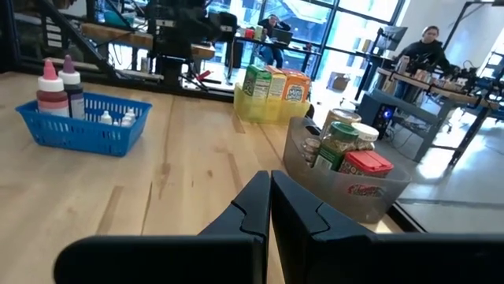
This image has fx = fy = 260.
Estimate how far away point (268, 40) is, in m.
3.943
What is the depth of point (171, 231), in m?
0.286
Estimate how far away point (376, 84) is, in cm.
381.0
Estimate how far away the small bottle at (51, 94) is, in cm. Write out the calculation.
True size ≈ 7.4 cm
Opposite edges: (47, 60), (54, 115)
Apparent size = √((54 − 47)² + (115 − 60)²) = 55 px
Distance from the camera = focal length × true size ÷ apparent size = 260 × 7.4 ÷ 55 = 35.0 cm
